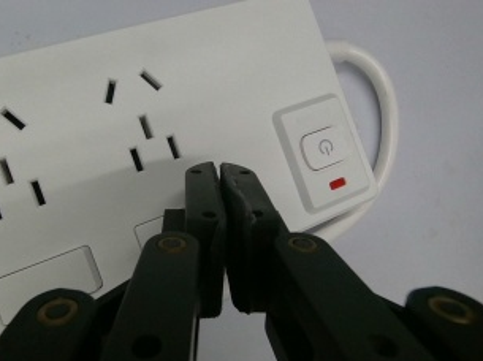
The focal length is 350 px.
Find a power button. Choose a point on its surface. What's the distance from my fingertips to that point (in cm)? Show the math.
Where the fingertips would meet: at (222, 213), depth ~ 11.4 cm
Power button: at (325, 146), depth ~ 12.2 cm
Forward = object depth - fingertip depth = 12.2 - 11.4 = 0.8 cm
Right of the fingertips ~ 3.7 cm
Down from the fingertips ~ -2.3 cm
Total distance = sqrt(forward**2 + right**2 + down**2) = sqrt(0.8**2 + 3.7**2 + (-2.3)**2) = 4.4 cm
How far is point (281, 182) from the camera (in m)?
0.118
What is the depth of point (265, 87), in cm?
11.9
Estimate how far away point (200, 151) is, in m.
0.112
